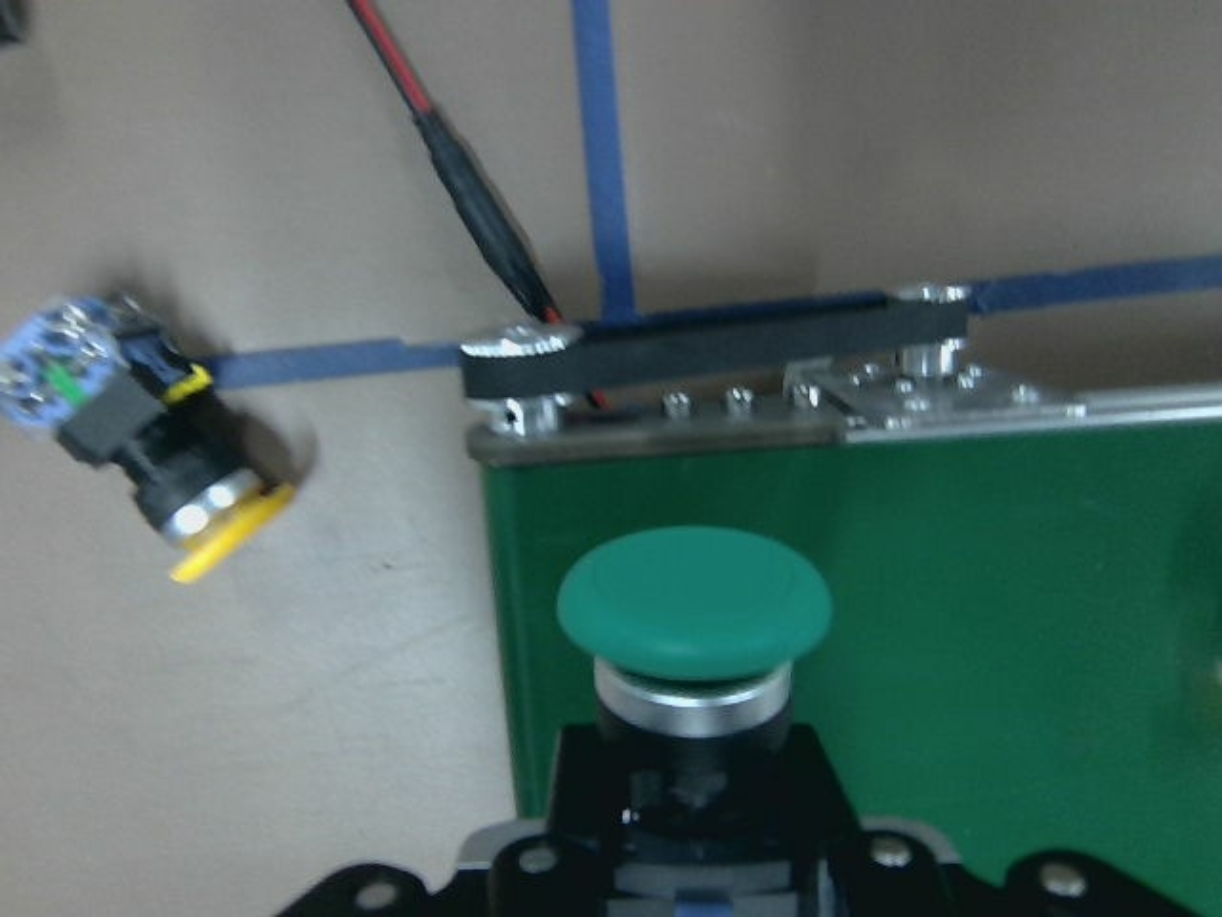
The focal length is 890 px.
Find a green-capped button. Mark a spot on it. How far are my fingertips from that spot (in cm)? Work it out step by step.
Where the fingertips would meet: pixel (684, 779), depth: about 16.0 cm
Green-capped button: pixel (690, 602), depth: about 14.2 cm
Forward = object depth - fingertip depth = 14.2 - 16.0 = -1.8 cm
Right of the fingertips: about -0.1 cm
Down from the fingertips: about -3.5 cm
Straight-line distance = sqrt(forward^2 + right^2 + down^2) = sqrt((-1.8)^2 + (-0.1)^2 + (-3.5)^2) = 3.9 cm
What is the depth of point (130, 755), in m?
0.286
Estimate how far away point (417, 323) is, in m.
0.252
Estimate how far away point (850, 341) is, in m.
0.206
